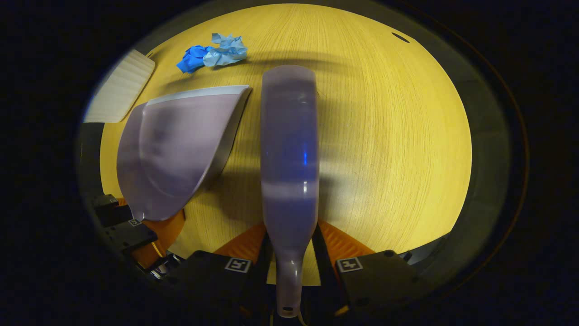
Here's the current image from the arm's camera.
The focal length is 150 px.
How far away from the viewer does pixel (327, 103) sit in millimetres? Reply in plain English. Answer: 134 millimetres from the camera.
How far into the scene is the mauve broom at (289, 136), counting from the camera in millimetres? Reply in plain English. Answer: Roughly 92 millimetres.
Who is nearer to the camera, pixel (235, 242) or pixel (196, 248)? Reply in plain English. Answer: pixel (235, 242)
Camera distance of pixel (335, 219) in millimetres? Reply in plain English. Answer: Somewhere near 145 millimetres.
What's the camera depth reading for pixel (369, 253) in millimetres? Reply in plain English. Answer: It's 71 millimetres away.
